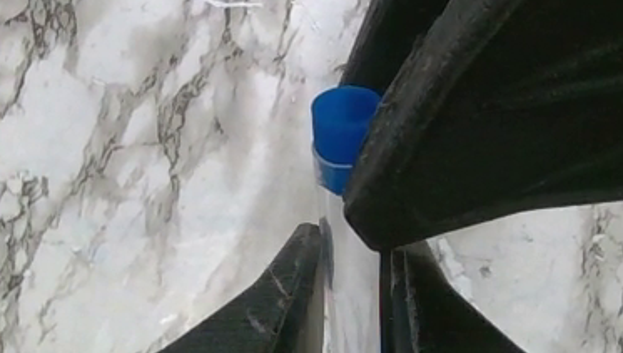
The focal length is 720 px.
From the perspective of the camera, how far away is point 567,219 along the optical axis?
338mm

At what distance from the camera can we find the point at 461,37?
0.091m

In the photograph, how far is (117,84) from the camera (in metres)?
0.337

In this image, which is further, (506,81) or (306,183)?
(306,183)

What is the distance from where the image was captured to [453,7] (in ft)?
0.312

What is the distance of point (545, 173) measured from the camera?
11.0 cm

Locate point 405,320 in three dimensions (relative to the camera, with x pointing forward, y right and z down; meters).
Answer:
(0.094, 0.012, 0.019)

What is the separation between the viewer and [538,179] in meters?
0.111

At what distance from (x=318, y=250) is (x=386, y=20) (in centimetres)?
4.2

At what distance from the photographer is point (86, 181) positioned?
0.337 meters

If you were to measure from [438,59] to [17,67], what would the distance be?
0.932 ft

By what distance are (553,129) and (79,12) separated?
27.9 centimetres

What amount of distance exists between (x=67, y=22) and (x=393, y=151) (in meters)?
0.268

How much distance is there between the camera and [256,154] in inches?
13.28

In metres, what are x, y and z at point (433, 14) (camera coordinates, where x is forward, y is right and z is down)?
(0.121, 0.021, -0.028)

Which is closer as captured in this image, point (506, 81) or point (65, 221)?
point (506, 81)

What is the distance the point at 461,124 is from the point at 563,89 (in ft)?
0.050

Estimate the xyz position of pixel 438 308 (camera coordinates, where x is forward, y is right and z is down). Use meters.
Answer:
(0.098, 0.018, 0.018)

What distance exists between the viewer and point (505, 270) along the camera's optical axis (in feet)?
1.108

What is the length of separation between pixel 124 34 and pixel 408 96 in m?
0.257

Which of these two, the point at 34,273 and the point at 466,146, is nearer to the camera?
the point at 466,146
